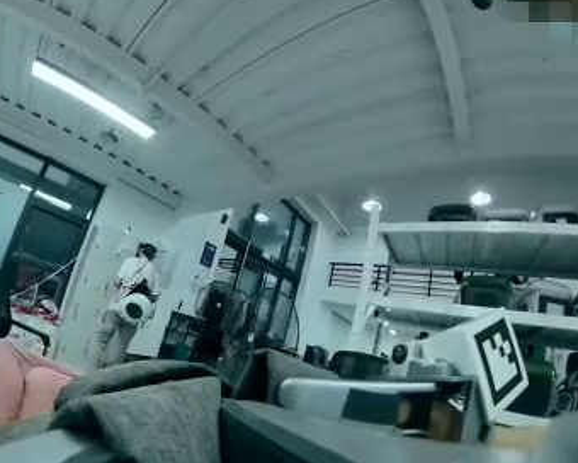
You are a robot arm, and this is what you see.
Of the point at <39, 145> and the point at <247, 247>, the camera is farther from the point at <247, 247>.
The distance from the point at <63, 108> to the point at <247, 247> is 455 centimeters.
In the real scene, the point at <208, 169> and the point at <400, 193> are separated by 416 centimeters, point to point.
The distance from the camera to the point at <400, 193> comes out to 572 centimeters.
